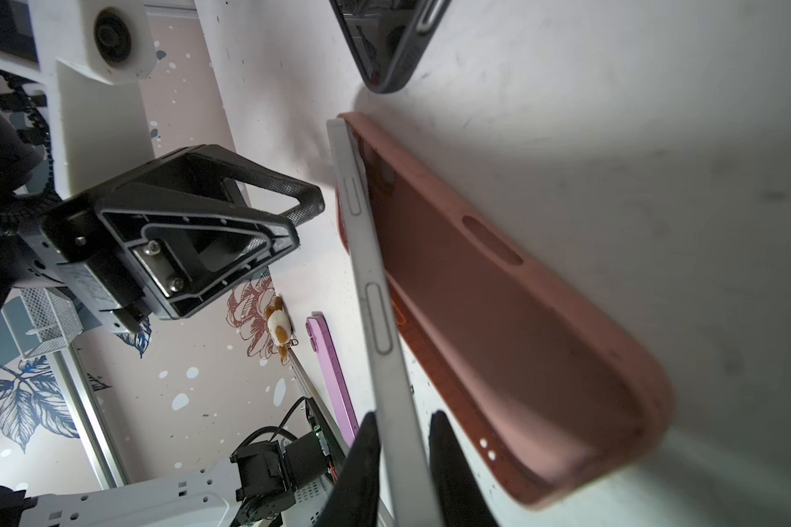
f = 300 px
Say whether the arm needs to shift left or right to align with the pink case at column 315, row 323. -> left
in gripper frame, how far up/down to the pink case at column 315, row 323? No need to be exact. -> 5 in down
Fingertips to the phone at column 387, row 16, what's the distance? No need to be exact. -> approx. 5 in
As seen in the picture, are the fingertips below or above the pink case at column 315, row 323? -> below
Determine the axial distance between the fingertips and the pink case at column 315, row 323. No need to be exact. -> approx. 8 in
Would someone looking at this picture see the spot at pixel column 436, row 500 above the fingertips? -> no
